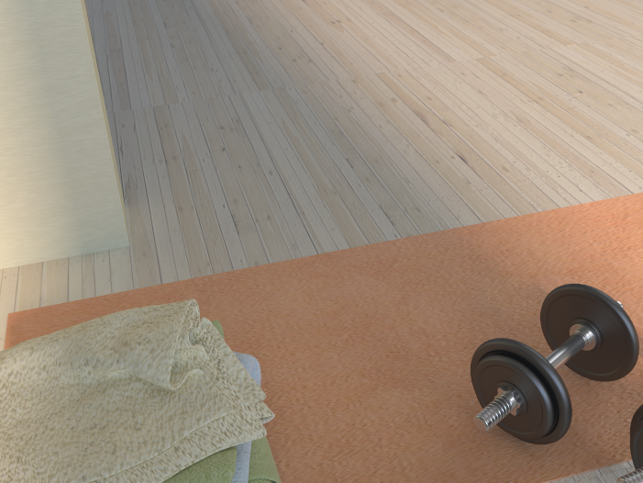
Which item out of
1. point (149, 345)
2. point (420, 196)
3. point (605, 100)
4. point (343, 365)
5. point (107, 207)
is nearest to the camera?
point (149, 345)

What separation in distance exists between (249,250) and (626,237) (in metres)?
0.82

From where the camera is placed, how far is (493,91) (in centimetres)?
253

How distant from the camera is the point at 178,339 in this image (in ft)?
3.91

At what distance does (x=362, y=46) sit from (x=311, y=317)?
1668 millimetres

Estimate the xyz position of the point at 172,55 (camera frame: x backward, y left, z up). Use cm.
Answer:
(-302, 56, 70)

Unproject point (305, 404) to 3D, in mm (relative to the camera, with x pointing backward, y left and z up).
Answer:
(-1369, 26, -271)

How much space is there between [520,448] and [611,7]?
250 cm

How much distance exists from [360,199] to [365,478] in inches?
34.5

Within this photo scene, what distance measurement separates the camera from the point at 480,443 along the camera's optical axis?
1272 mm

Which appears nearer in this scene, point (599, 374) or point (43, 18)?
point (599, 374)

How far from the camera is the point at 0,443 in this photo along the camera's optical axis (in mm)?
1113

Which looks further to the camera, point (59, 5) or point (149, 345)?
point (59, 5)

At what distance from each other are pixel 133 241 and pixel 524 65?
5.00 feet

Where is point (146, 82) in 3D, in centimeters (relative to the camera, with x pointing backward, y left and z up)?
(-279, 60, 55)

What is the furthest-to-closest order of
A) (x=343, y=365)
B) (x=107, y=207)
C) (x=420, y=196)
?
(x=420, y=196) → (x=107, y=207) → (x=343, y=365)

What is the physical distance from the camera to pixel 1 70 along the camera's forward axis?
1585 mm

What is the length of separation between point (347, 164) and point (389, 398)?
2.97ft

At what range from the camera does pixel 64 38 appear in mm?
1586

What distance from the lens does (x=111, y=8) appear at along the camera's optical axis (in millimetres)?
3662

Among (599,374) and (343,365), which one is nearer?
(599,374)

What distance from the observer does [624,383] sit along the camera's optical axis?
1369 mm

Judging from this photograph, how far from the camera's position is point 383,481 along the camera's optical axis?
1219 millimetres
